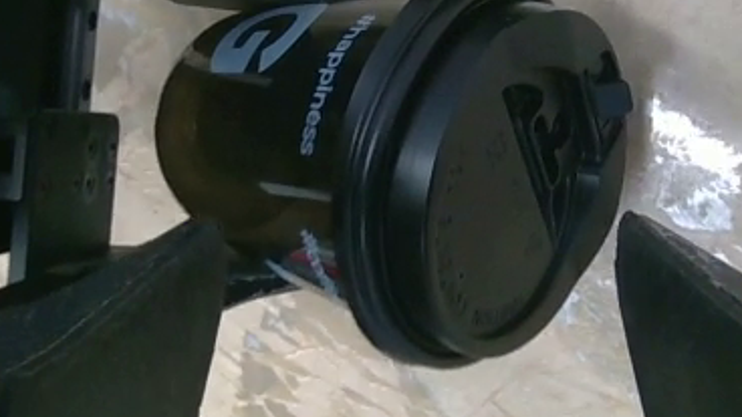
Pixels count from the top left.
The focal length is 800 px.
From the end effector fingertips to the black cup at pixel (x=416, y=156) it is 1.8 cm.
